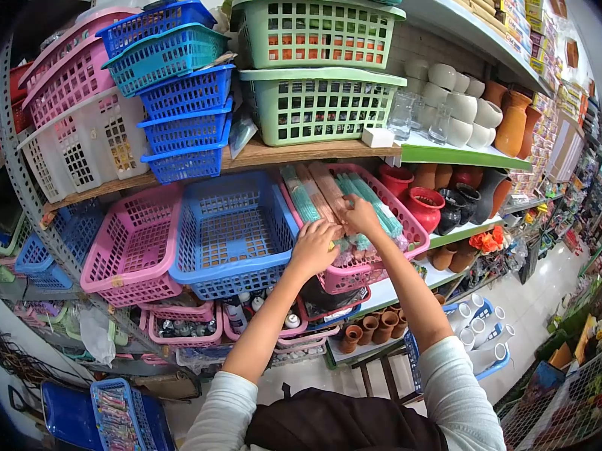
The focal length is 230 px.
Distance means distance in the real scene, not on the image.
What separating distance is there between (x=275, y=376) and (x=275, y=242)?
104.6 centimetres

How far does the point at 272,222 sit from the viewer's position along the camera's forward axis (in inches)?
29.08

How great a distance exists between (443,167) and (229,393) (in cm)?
95.2

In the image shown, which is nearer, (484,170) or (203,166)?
(203,166)

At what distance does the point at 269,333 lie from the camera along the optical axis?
37.3cm

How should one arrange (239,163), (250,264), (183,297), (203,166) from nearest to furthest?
(203,166), (239,163), (250,264), (183,297)

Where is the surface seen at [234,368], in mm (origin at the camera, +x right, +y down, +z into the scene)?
(-120, 252, 340)

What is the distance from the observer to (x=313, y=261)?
1.459ft

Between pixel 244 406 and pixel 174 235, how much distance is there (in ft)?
1.341

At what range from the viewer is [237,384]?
30.4 cm

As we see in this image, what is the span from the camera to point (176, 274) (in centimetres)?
44.2

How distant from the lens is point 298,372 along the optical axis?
1215mm

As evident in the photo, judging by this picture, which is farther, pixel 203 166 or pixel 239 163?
pixel 239 163

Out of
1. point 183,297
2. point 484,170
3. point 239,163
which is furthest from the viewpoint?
point 484,170

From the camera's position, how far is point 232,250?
66.7 centimetres

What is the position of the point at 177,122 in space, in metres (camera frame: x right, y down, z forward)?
(-0.185, -0.153, 0.284)

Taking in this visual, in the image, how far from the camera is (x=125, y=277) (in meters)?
0.393

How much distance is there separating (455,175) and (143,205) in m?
1.213

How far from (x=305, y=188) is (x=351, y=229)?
192 millimetres

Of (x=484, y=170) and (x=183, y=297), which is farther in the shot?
(x=484, y=170)

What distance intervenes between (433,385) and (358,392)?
1.200 metres

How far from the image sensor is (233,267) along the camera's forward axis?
44.5 centimetres

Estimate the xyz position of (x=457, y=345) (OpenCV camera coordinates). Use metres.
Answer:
(0.254, 0.197, 0.276)
